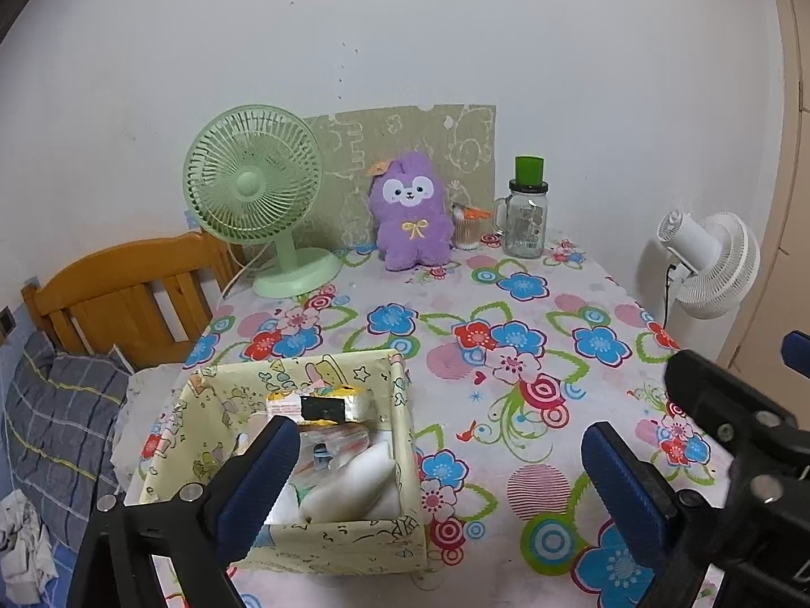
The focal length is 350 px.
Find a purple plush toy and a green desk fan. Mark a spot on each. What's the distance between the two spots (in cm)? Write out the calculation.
Purple plush toy: at (407, 196), depth: about 58.0 cm
Green desk fan: at (253, 166), depth: about 39.2 cm
Difference across the image: about 19.8 cm
Depth difference = 58.0 - 39.2 = 18.8 cm
Distance = sqrt(difference across the image^2 + depth difference^2) = sqrt(19.8^2 + 18.8^2) = 27.3 cm
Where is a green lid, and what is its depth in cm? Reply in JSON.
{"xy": [530, 169], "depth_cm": 54.6}
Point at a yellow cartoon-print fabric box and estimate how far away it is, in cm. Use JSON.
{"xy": [219, 399], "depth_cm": 27.6}
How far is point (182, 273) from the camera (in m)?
0.63
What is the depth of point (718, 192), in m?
0.74
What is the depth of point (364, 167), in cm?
62.9
